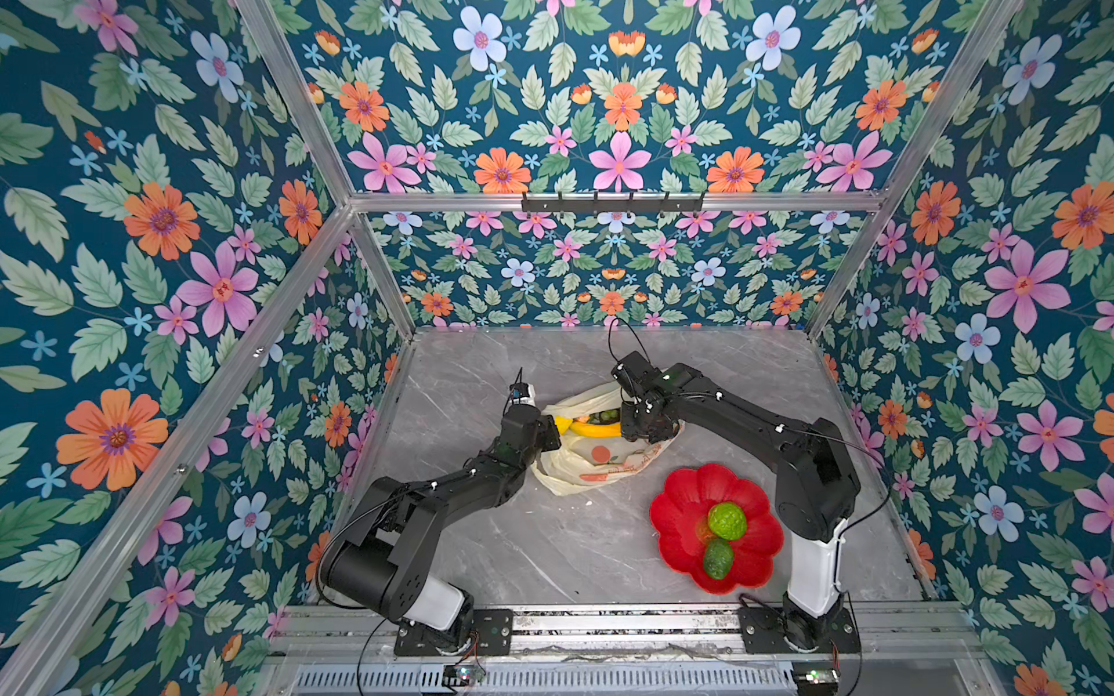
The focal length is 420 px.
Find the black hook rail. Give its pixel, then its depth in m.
(668, 203), 0.935 m
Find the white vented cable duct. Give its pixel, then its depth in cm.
(645, 679), 71.6 cm
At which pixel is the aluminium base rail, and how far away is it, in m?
(684, 636), 0.753 m
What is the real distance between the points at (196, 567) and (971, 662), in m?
1.248
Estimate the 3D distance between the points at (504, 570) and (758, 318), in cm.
95.1
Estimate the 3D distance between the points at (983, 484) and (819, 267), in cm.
59.7
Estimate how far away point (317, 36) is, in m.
0.725
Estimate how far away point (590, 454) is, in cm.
97.2
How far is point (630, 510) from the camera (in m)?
0.900
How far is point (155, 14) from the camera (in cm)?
55.4
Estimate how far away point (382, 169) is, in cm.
90.4
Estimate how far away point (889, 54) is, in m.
0.753
